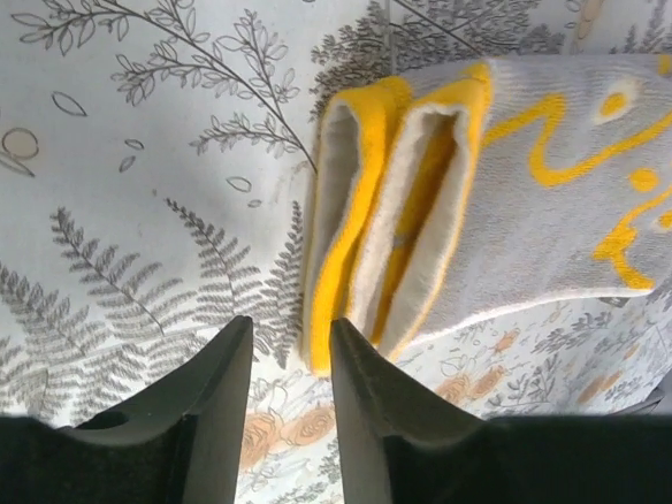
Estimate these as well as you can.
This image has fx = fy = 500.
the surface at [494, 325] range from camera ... 0.30m
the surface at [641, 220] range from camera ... 0.27m
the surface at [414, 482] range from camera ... 0.05m
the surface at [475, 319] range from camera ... 0.23m
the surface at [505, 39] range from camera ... 0.18m
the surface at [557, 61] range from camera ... 0.17m
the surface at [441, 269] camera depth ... 0.17m
